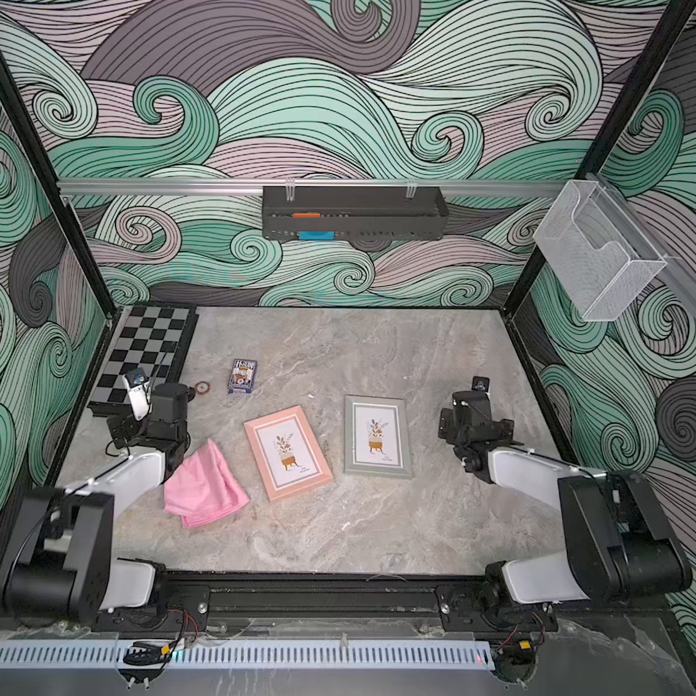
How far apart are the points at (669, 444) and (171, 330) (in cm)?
109.7
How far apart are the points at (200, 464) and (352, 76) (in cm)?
84.2
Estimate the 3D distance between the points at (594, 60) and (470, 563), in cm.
97.9
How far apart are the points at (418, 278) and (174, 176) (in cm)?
70.5
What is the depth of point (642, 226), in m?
0.793
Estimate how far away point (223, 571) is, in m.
0.804
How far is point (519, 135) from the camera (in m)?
0.898
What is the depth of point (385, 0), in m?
0.729
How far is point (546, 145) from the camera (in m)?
0.905
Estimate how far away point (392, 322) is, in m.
1.213
